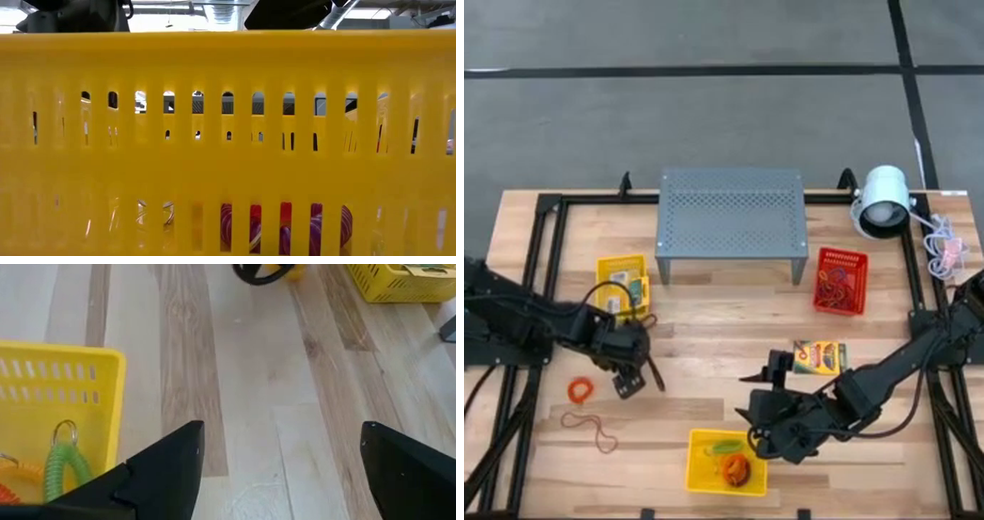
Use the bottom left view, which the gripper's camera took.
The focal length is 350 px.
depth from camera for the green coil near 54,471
8.1 in
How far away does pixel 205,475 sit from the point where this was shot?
9.8 in
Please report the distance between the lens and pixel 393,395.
12.6 in
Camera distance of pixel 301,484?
10.2 in
